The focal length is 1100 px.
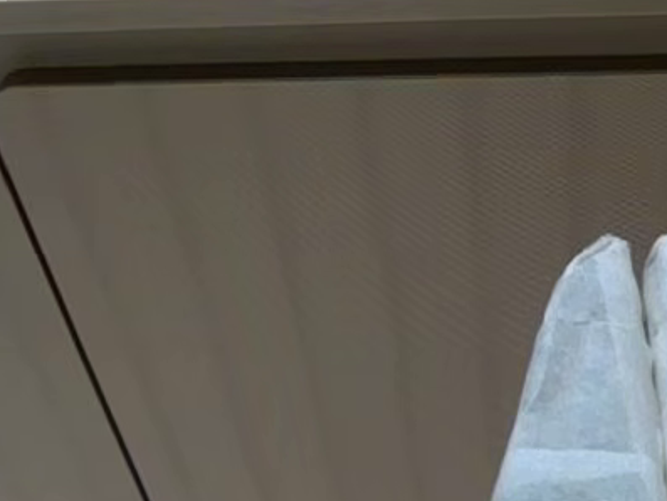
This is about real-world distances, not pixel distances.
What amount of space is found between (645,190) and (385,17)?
0.441ft

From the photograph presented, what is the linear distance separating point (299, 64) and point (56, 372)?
0.755ft

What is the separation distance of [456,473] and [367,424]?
0.200 feet

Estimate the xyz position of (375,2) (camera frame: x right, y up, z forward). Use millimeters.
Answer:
(19, 97, 441)

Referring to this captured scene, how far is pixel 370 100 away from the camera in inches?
18.24

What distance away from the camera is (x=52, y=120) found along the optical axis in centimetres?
49.6

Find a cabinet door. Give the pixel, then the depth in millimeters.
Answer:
(477, 390), 563 millimeters

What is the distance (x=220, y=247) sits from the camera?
1.727 ft

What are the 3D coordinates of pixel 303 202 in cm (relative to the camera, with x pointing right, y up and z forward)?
(-1.1, 2.1, 50.3)

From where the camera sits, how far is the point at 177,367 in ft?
1.911

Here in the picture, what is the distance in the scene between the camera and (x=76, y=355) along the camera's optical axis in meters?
0.588

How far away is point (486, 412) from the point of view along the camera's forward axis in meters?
0.573

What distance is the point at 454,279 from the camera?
51.9cm

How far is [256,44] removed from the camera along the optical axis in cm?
46.8
